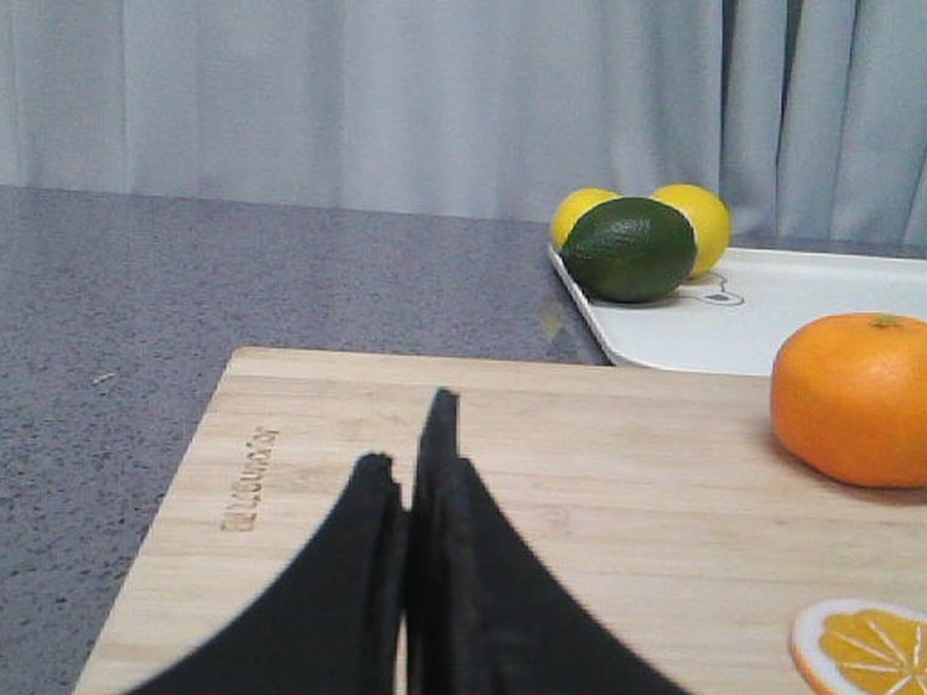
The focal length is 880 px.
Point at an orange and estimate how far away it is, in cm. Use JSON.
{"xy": [879, 401], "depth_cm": 30.5}
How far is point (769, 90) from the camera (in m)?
0.760
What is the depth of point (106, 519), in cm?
30.0
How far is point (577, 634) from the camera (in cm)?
7.7
